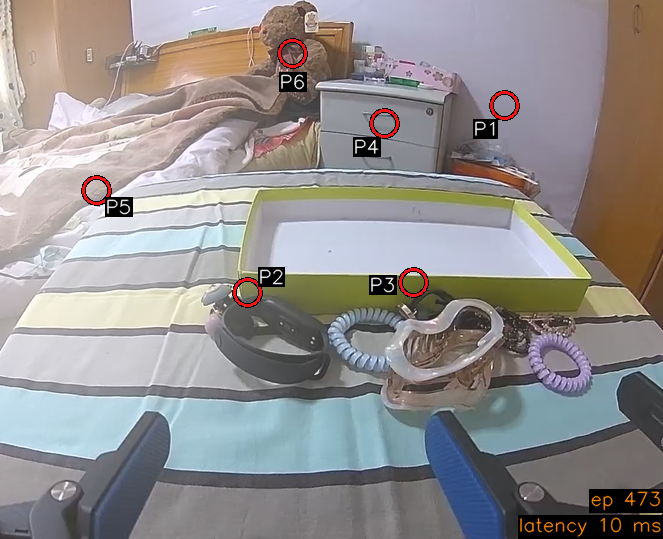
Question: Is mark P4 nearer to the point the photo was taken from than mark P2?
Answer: no

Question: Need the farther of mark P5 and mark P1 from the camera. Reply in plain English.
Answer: Mark P1 sits farther back.

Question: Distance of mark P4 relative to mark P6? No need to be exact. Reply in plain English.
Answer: Somewhere around 19 inches.

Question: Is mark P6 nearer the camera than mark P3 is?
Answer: no

